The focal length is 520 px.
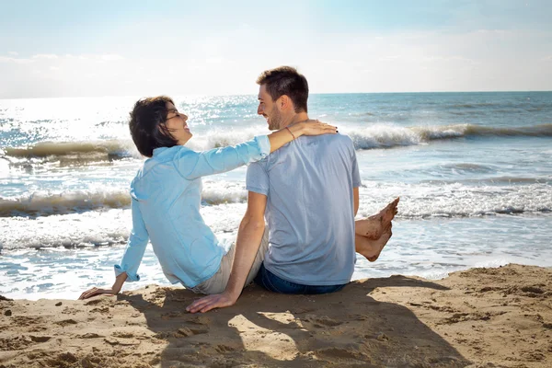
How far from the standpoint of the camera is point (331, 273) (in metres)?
3.31

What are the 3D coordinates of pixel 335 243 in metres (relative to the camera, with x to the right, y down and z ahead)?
(0.36, 0.36, 3.20)

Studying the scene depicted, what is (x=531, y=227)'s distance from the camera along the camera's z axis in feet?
21.5

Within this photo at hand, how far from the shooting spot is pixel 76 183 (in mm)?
11258

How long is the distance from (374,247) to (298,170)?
3.74ft

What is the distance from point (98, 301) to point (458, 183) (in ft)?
27.5

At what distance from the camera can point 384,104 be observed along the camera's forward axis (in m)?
47.5

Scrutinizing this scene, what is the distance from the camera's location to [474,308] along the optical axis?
3070 millimetres

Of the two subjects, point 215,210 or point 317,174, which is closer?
point 317,174

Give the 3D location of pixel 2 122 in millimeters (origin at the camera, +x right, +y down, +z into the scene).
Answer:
(-19697, -4403, 37625)

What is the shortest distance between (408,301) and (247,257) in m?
1.04

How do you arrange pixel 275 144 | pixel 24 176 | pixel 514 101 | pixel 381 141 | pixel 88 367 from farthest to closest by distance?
pixel 514 101 → pixel 381 141 → pixel 24 176 → pixel 275 144 → pixel 88 367

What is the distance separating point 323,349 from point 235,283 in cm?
87

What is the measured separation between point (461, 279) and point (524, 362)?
60.7 inches

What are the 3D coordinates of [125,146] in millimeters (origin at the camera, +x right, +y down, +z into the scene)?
(-5287, -1310, 18375)

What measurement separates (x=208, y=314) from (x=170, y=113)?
3.85 feet

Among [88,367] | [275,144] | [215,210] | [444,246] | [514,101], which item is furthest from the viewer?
[514,101]

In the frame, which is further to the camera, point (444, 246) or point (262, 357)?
point (444, 246)

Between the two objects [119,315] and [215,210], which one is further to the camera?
[215,210]

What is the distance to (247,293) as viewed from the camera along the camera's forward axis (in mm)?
3420

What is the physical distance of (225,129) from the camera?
30859 millimetres

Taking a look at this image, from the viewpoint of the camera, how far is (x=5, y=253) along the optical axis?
591 cm

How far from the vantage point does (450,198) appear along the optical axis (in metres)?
8.63
